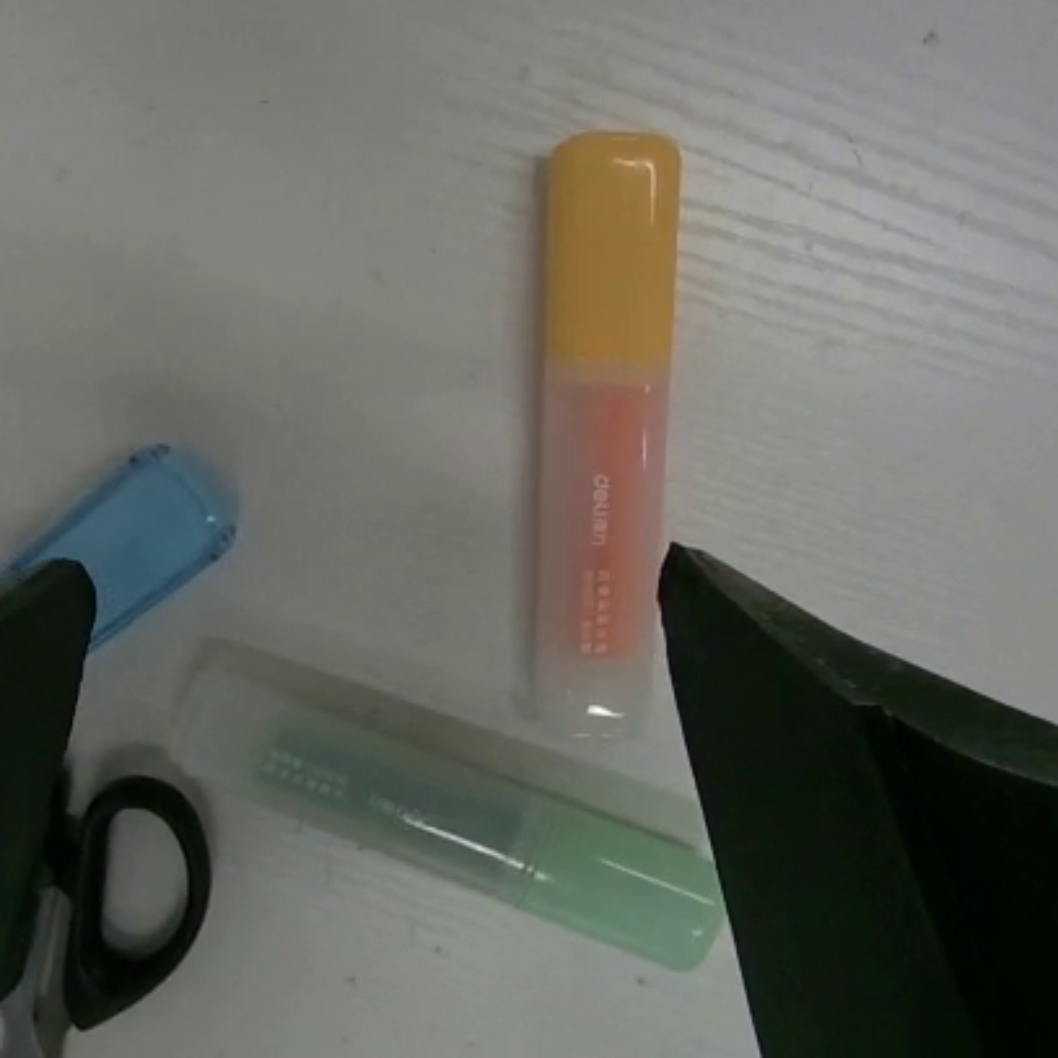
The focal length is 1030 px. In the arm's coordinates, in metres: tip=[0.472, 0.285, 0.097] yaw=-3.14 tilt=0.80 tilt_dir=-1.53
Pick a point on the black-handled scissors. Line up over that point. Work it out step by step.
Black-handled scissors: at (79, 981)
Going straight down, the gripper lands at: (398, 515)
Offset right in the image ≈ -0.072 m
Offset up in the image ≈ -0.103 m
Image right, in the arm's axes = (cos(yaw), sin(yaw)) = (cos(-3.14), sin(-3.14)) = (-1.000, -0.002)
Image up, in the arm's axes = (-sin(yaw), cos(yaw)) = (0.002, -1.000)
Move = offset right × image right + offset up × image up = -0.072 × (-1.000, -0.002) + (-0.103) × (0.002, -1.000) = (0.072, 0.103) m
Target = tip + move = (0.472, 0.285) + (0.072, 0.103) = (0.544, 0.388) m
Distance to move = √(0.072² + 0.103²) = 0.126 m
Lined up before moving (within 0.02 m)? 0.126 ≥ 0.02, so no
